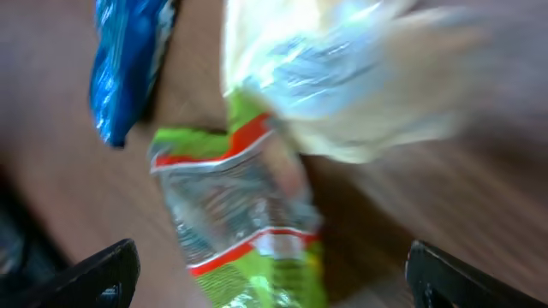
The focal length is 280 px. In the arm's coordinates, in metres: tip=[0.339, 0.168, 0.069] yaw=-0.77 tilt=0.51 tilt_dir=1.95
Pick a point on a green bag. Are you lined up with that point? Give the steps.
Green bag: pixel (248, 231)
Where the gripper would land: (332, 186)
Gap right in the image ~ -0.032 m
Gap up in the image ~ -0.019 m
Image right, in the arm's axes = (cos(yaw), sin(yaw)) = (cos(-0.77), sin(-0.77)) = (0.718, -0.696)
Image up, in the arm's axes = (-sin(yaw), cos(yaw)) = (0.696, 0.718)
Move = gap right * image right + gap up * image up = -0.032 * (0.718, -0.696) + (-0.019) * (0.696, 0.718) = (-0.036, 0.009) m
Target = tip + move = (0.339, 0.168) + (-0.036, 0.009) = (0.303, 0.177) m
Distance to move = sqrt((-0.036)**2 + 0.009**2) = 0.037 m
Lined up (within 0.02 m)? 0.037 >= 0.02, so no
